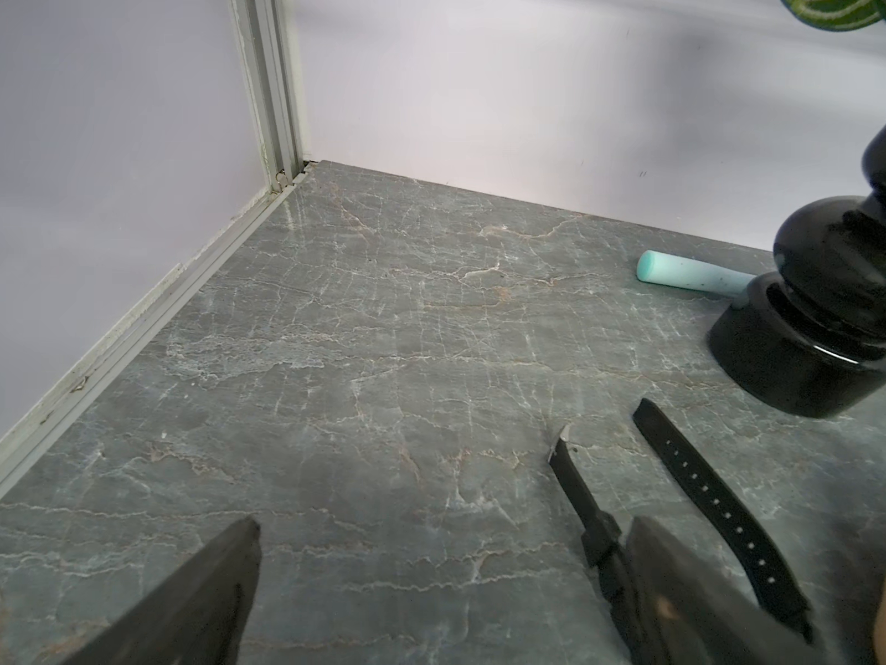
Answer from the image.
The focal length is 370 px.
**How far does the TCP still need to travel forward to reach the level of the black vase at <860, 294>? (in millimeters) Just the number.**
122

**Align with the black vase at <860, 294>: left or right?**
right

